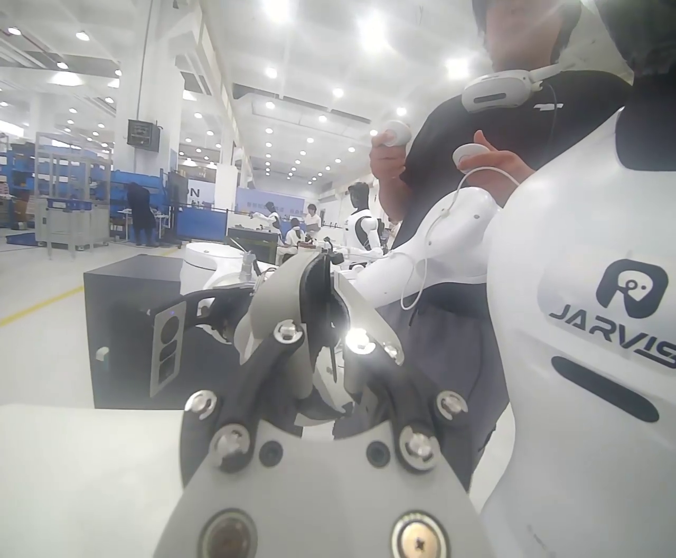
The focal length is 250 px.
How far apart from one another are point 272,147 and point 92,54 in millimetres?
4305

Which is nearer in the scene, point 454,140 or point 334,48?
point 454,140

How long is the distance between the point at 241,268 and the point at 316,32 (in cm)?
665.2

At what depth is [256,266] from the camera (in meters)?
0.301

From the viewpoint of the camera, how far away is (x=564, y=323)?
0.546 ft

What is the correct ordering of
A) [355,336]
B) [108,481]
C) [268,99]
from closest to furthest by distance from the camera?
[355,336] < [108,481] < [268,99]

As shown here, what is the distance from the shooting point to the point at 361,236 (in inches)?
90.12

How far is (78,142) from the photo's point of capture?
5.070 m

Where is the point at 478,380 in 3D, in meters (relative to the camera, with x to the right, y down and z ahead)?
(0.347, 0.234, 0.570)

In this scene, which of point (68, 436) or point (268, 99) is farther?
point (268, 99)

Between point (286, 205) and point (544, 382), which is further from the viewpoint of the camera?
point (286, 205)

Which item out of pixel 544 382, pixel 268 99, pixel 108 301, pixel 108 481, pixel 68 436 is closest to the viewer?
pixel 544 382

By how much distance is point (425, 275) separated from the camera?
416 millimetres

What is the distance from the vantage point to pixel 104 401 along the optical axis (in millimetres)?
785

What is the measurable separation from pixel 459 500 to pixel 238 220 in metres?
5.782

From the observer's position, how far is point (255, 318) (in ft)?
0.375

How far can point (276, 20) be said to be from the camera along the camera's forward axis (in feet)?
15.261

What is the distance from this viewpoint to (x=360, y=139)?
7.082m

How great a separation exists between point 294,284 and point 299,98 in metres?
7.851

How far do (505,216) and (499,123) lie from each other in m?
0.516

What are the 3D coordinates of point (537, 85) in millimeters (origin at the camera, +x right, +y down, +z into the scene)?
(489, -450, 537)

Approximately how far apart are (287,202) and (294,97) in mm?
2674

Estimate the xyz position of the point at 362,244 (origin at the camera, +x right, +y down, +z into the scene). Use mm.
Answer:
(305, -307, 2280)
